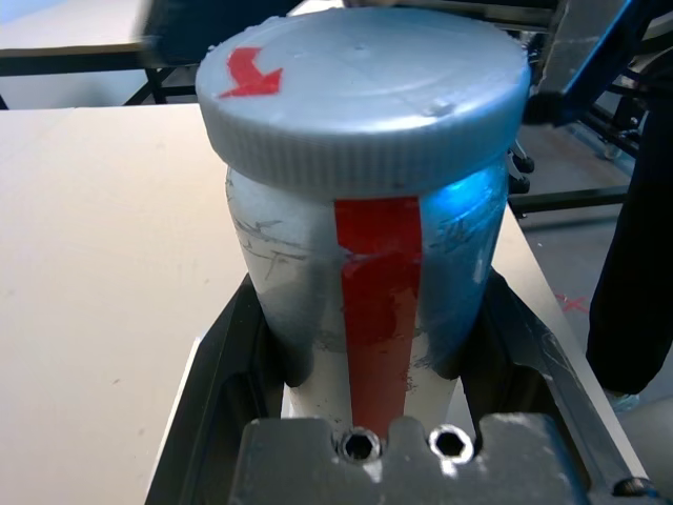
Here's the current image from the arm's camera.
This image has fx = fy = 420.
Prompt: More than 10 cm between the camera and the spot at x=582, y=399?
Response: no

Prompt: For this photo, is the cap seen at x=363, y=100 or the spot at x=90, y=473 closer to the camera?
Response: Pretty sure it's the cap seen at x=363, y=100.

